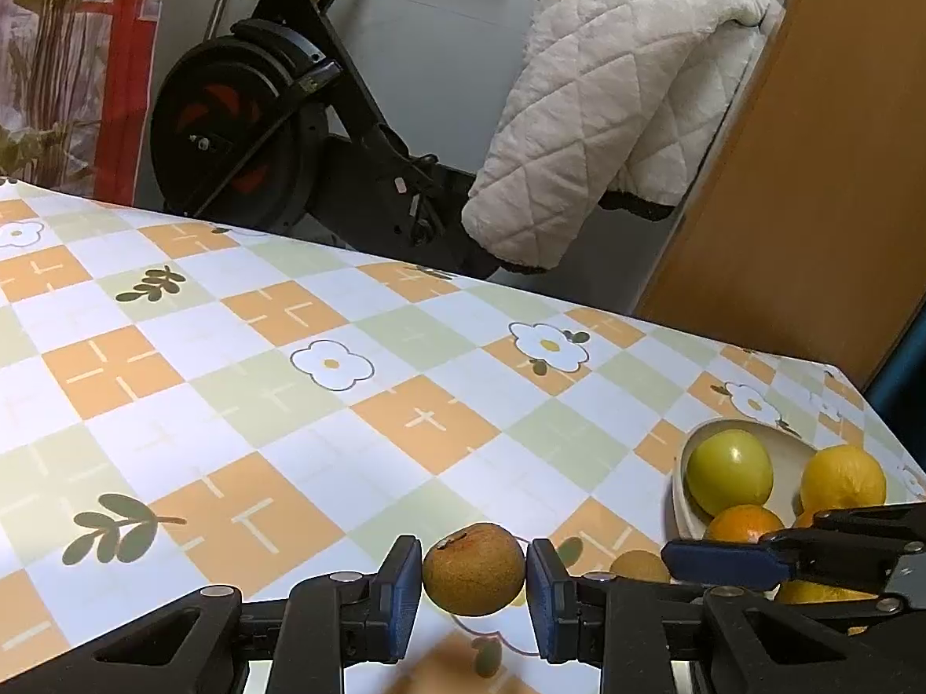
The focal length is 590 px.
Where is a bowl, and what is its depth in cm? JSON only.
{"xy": [791, 453], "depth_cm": 34.8}
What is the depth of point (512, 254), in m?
0.799
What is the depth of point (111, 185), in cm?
81.4
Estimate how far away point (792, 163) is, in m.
0.530
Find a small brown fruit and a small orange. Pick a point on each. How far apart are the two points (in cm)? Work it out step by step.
Small brown fruit: at (473, 574), depth: about 14.6 cm
Small orange: at (739, 524), depth: about 24.0 cm
Offset in the image plane: about 12.0 cm
Depth offset = 24.0 - 14.6 = 9.4 cm
Total distance = sqrt(offset in the image plane^2 + depth offset^2) = sqrt(12.0^2 + 9.4^2) = 15.2 cm
